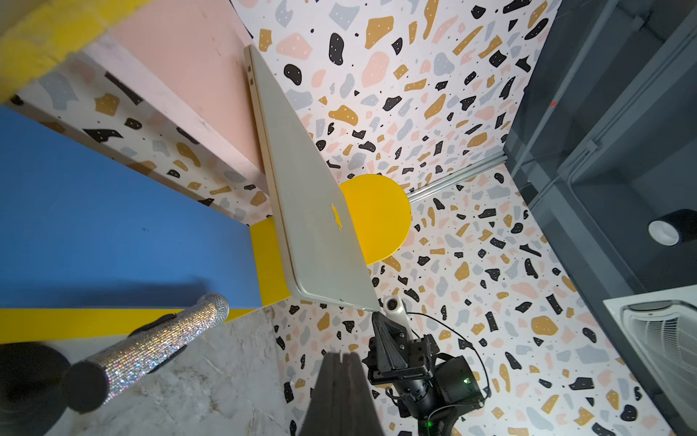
What's the distance from my viewpoint to the spot at pixel <236, 422> in inches? 21.9 inches.
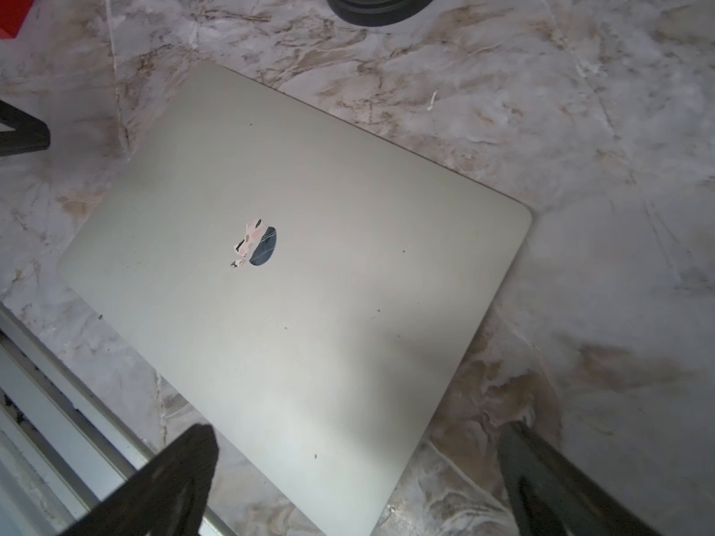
What's the distance from my viewpoint to the laptop lid located at <354, 260> in inches? 8.1 inches.
